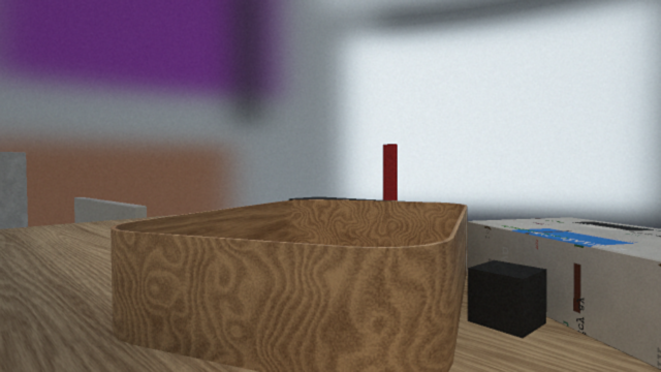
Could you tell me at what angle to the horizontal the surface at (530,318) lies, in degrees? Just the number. 90
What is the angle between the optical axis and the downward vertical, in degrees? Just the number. 88
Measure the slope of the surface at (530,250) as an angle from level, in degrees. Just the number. 90
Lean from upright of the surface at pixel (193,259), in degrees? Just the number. 0
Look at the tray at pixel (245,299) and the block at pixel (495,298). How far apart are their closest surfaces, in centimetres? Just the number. 0.5
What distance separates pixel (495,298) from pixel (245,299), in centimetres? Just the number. 15.7
